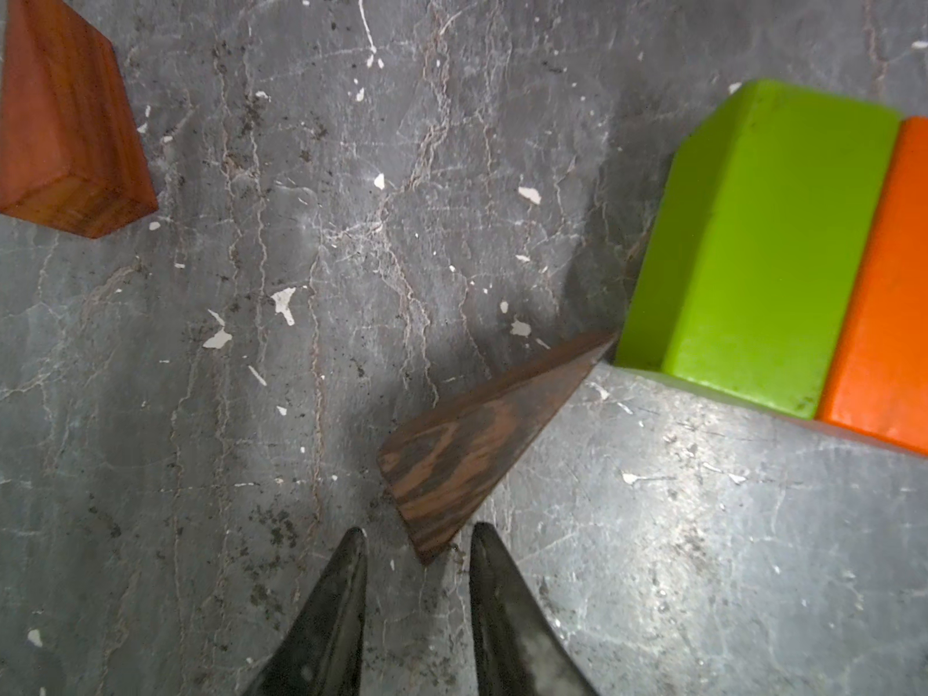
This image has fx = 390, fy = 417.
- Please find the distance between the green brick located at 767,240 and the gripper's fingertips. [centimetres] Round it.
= 10
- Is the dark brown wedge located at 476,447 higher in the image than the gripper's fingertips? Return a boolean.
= true
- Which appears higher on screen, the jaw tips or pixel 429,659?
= the jaw tips
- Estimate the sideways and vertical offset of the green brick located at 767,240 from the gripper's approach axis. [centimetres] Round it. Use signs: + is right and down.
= 7, -7
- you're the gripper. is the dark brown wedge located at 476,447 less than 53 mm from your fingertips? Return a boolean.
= true
